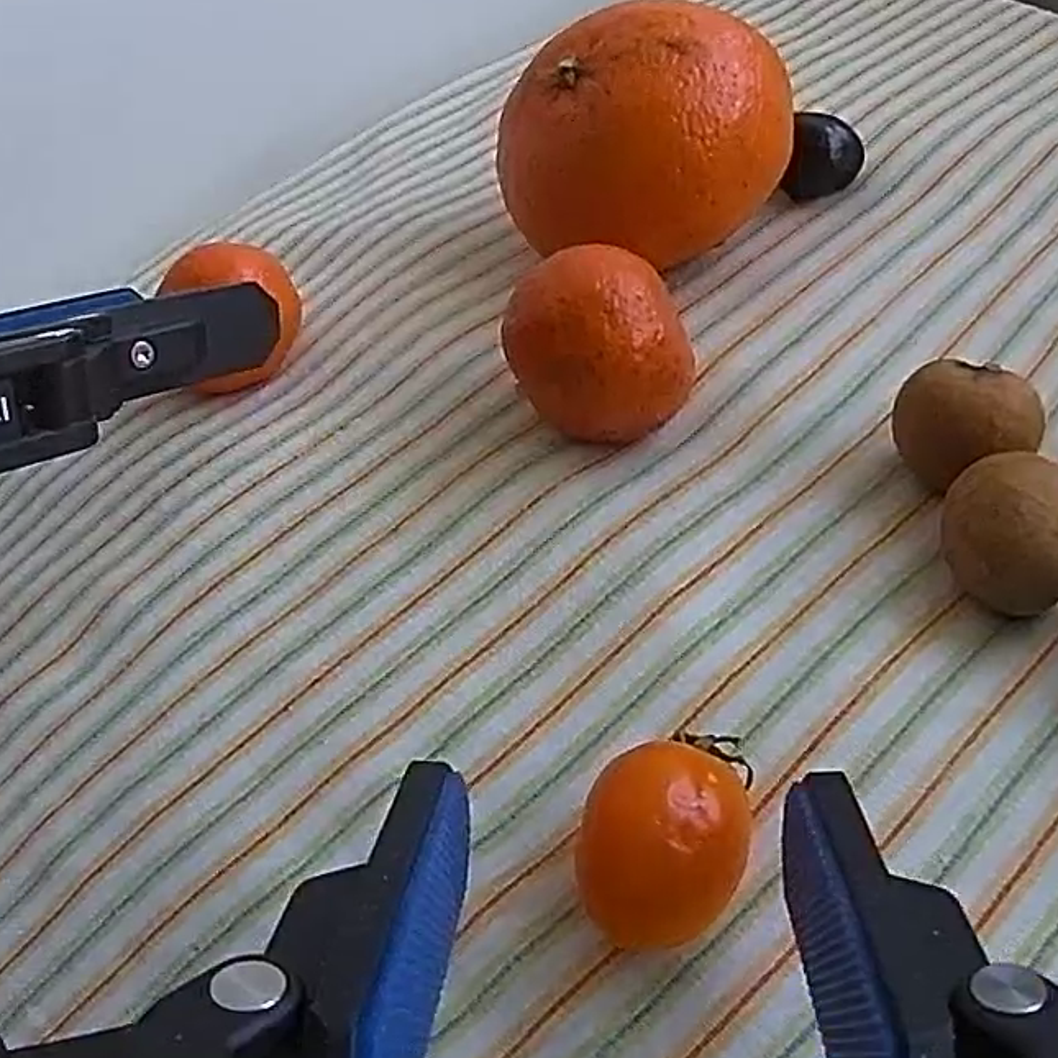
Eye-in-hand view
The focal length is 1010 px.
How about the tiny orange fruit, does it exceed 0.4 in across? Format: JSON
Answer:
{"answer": true}
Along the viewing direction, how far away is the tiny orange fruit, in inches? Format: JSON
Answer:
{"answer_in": 5.0}
